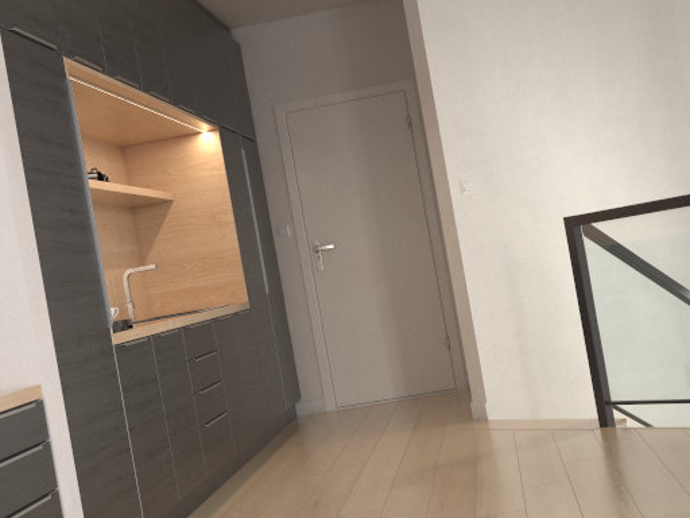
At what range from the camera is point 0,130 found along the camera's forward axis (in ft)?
12.1

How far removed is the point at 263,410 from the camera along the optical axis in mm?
6878

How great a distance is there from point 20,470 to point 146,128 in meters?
3.35

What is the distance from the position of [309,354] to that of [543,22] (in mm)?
2728

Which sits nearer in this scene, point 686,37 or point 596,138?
point 596,138

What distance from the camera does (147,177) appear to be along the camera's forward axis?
23.2 ft

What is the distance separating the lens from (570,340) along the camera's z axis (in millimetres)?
6944

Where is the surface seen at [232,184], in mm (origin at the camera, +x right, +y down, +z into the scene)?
(-672, -446, 7130)

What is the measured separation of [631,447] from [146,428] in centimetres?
201

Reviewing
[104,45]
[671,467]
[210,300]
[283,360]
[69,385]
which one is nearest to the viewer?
[69,385]

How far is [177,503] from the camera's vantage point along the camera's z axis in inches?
198

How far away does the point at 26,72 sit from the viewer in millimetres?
4007

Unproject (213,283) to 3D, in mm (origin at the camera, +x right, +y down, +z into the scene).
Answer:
(-774, 147, 7022)

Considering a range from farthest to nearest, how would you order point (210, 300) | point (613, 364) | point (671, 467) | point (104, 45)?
point (210, 300) > point (613, 364) > point (104, 45) > point (671, 467)

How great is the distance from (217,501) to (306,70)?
3.67 m

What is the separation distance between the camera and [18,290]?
12.0 ft

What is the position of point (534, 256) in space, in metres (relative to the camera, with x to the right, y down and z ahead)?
(1.08, -0.01, 6.84)

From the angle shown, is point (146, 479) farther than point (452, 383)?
No

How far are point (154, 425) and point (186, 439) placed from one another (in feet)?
1.49

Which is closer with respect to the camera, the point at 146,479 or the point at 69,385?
the point at 69,385

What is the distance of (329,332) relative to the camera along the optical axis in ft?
26.9

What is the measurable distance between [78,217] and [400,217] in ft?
13.3

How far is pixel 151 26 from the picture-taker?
584 cm
